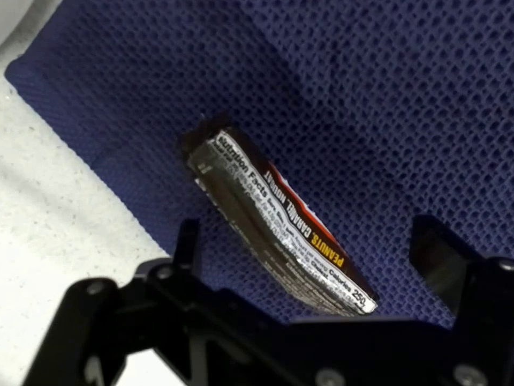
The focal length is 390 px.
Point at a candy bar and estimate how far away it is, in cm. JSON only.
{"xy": [280, 230], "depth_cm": 17.3}
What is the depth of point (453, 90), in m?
0.157
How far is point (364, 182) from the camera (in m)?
0.184
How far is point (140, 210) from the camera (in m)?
0.211
